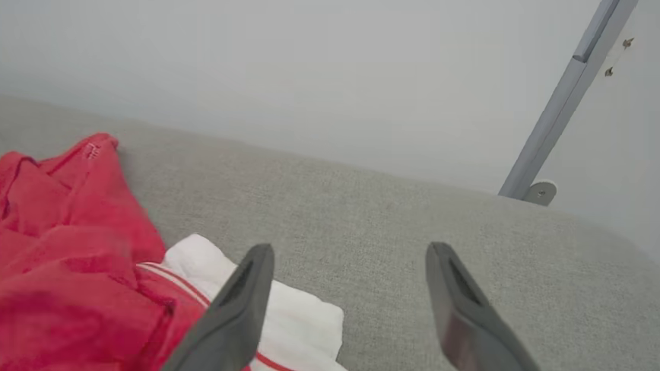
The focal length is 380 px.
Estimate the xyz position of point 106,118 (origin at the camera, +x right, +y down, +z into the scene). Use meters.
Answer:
(-0.244, -0.073, 0.412)

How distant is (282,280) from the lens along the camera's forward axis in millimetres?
262

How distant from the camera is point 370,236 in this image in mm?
304

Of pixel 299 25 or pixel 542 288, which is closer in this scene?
pixel 542 288

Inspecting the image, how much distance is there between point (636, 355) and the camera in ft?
0.822

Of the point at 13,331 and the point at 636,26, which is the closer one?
the point at 13,331

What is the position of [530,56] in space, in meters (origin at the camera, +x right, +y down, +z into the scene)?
(0.231, -0.149, 0.423)

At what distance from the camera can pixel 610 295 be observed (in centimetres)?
29.0

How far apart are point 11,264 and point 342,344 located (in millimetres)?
194

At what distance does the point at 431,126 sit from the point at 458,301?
440 millimetres

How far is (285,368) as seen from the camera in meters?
0.197

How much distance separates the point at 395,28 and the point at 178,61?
28.1 cm

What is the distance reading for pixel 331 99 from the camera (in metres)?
0.493

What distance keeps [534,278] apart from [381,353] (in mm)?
146

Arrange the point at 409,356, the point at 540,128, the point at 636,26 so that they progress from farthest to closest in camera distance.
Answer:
1. the point at 540,128
2. the point at 636,26
3. the point at 409,356

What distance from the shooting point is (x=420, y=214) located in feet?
1.083

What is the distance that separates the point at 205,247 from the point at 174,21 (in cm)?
34.0

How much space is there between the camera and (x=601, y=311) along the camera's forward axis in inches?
10.82

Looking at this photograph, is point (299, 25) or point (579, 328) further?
point (299, 25)

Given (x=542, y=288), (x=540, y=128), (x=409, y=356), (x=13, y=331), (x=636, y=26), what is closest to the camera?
(x=13, y=331)

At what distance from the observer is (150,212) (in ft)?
0.990

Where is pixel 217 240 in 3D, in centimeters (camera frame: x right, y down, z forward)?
(-8.5, 4.2, 28.4)
